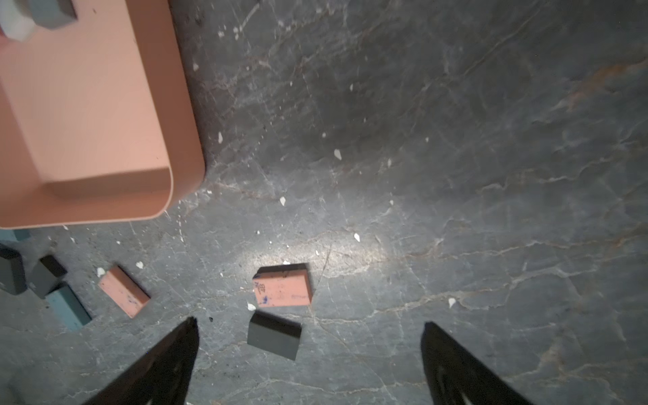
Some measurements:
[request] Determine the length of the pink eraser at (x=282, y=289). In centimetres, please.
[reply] 5
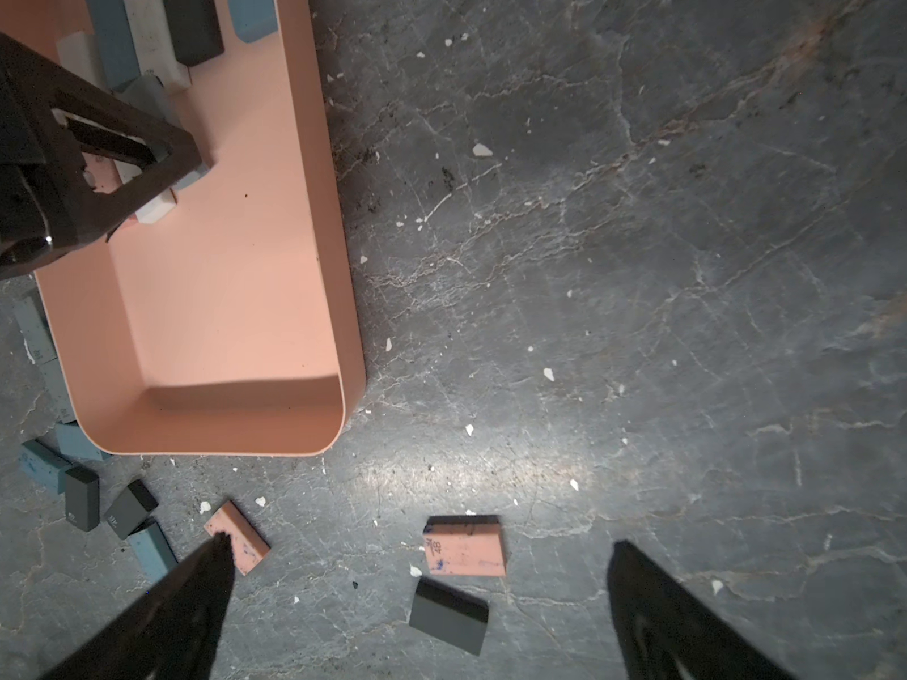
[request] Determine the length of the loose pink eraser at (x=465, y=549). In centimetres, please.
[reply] 5
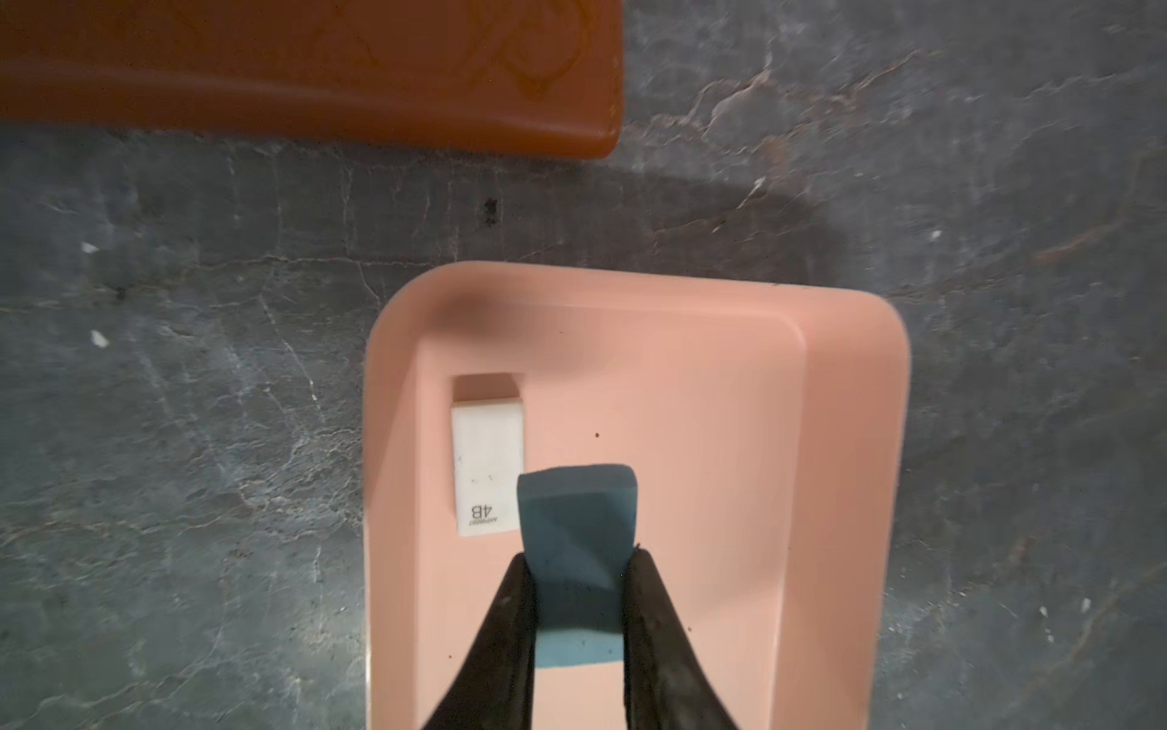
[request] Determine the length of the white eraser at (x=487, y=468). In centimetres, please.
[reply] 4
